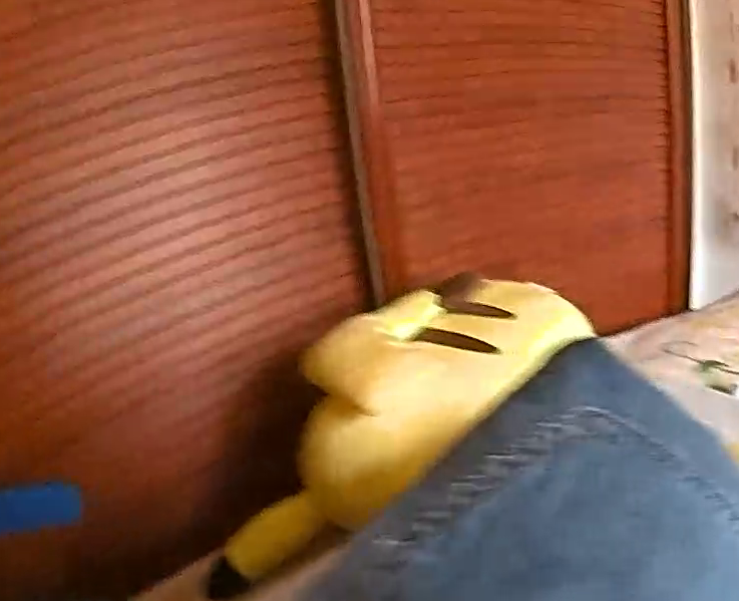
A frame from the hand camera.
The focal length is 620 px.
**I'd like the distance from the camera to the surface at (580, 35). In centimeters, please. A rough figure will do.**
Close to 96 cm.

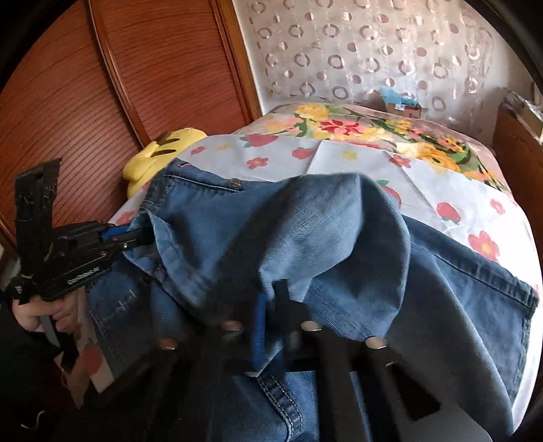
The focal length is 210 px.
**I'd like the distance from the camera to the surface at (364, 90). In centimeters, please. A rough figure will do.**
Close to 147 cm.

